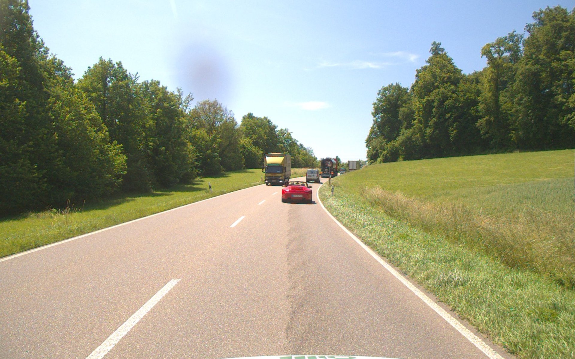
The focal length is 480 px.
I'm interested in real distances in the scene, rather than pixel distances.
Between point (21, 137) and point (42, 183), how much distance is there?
4717mm

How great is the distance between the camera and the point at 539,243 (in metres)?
11.4

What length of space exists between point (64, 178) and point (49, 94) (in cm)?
737

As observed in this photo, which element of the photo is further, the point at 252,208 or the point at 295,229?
the point at 252,208

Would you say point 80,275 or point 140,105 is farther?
point 140,105

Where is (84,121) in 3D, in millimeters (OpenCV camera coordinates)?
(-20545, -5239, 47726)

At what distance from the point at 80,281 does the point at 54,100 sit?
43.3 m

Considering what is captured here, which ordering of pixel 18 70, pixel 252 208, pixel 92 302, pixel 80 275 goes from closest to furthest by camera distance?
pixel 92 302
pixel 80 275
pixel 252 208
pixel 18 70

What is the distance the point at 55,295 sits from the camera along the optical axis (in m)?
6.27

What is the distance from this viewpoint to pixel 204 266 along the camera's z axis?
27.9 feet

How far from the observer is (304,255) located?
9835mm

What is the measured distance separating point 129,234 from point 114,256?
11.6ft

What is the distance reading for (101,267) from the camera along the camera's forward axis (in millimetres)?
8277

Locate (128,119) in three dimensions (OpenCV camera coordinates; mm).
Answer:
(-21181, -7059, 62648)

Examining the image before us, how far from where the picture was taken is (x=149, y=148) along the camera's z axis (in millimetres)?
68084

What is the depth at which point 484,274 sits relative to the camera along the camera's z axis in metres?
7.16

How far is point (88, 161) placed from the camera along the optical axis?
49.6 m

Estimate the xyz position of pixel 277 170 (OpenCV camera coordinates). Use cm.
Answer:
(-179, -73, 6021)

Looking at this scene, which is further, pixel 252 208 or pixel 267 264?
pixel 252 208

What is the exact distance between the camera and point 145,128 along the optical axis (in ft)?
225

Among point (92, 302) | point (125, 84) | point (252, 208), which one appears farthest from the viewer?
point (125, 84)

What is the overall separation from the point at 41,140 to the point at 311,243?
39.9 metres

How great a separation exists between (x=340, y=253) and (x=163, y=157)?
201ft
